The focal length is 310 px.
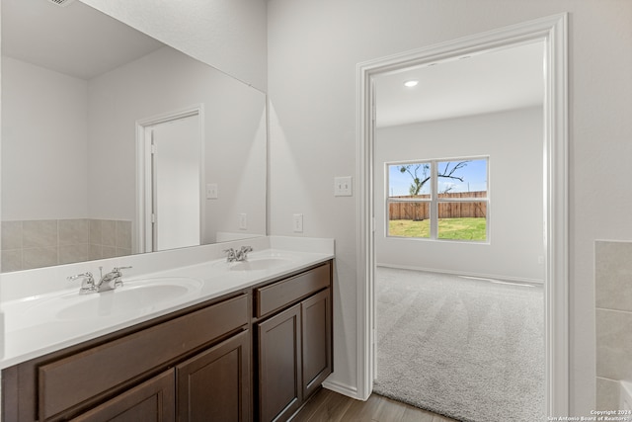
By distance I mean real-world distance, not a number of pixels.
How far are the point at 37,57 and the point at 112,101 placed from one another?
11.2 inches

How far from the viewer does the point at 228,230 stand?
2010 mm

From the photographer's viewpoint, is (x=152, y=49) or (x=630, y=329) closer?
(x=630, y=329)

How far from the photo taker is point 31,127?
1.17m

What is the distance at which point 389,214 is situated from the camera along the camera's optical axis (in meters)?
5.84

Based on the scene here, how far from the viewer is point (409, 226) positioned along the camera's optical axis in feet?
18.4

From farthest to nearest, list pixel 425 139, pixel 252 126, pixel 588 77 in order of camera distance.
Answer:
pixel 425 139
pixel 252 126
pixel 588 77

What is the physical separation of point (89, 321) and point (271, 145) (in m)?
1.60

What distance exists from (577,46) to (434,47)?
0.62 m

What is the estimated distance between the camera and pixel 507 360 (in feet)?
7.52

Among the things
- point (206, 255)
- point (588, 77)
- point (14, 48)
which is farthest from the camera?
point (206, 255)

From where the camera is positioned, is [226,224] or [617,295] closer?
[617,295]

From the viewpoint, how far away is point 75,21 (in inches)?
50.6

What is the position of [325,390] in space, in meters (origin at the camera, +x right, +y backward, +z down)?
(0.06, -1.97, 1.16)

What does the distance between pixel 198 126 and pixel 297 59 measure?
84 centimetres

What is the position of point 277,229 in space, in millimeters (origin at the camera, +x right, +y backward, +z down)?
(-275, -2217, 136)

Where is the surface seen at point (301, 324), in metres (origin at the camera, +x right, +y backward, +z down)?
(-0.08, -1.67, 0.62)

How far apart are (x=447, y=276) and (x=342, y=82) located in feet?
13.1

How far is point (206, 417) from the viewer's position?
1138 millimetres

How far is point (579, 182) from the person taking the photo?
4.51 feet

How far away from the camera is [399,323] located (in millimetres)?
2967

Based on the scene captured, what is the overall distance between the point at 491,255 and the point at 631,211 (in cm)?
383

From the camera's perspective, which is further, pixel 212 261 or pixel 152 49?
pixel 212 261
